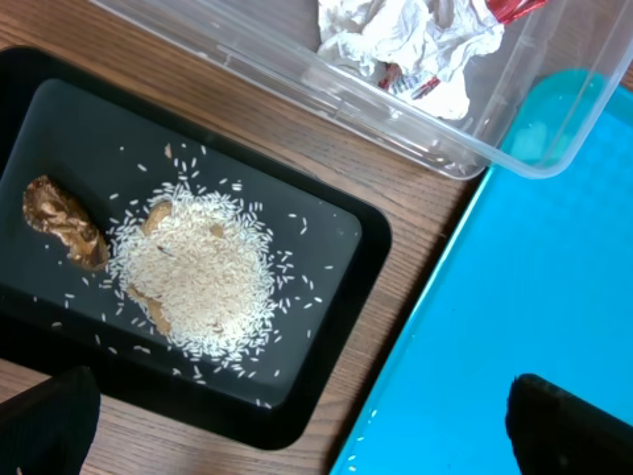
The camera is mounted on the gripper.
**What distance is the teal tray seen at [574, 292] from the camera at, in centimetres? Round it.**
35 cm

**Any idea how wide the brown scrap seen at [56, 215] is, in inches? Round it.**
1 in

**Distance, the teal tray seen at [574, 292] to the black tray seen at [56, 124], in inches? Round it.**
16 in

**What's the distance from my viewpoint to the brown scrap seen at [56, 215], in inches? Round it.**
11 in

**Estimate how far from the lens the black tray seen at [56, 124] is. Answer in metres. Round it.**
0.29 m

